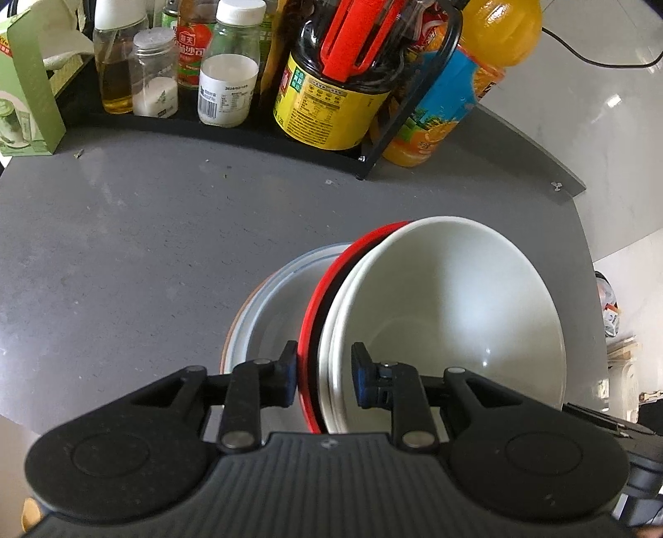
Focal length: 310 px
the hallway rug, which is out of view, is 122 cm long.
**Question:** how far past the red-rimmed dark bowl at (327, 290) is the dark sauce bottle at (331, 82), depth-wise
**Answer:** About 8.2 centimeters

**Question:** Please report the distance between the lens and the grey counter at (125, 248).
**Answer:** About 22.1 centimeters

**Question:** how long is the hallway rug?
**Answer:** the hallway rug is 122 cm long.

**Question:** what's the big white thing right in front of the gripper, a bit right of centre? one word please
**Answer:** bowl

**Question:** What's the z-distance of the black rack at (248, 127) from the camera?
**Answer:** About 29.0 centimeters

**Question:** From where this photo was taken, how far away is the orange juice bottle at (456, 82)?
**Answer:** About 23.0 centimeters

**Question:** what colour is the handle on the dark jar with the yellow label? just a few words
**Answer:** bright red

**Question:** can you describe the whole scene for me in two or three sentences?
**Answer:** a black gripper reaches in from the bottom of the view towards a group of nested bowls on a grey counter. behind them is a black rack holding seasoning bottles and jars, with a green box to the left and a bottle with an orange top to the right. pale, shiny tiles show past the edge of the counter.

